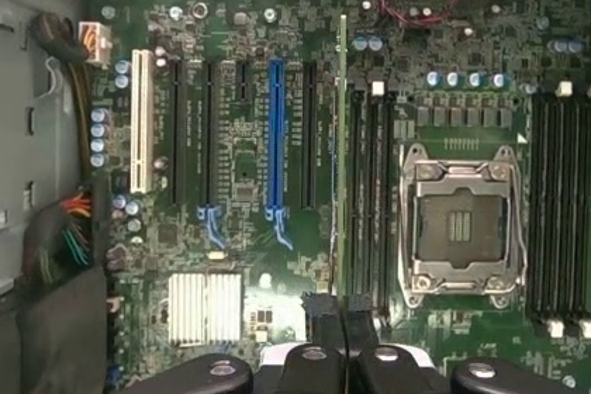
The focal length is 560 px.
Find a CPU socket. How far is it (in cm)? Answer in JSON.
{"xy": [462, 245], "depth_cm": 34.6}
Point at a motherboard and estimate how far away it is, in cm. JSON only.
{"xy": [293, 147], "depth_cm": 34.5}
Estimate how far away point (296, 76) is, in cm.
34.4
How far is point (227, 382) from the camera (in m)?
0.096
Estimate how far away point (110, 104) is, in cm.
34.1
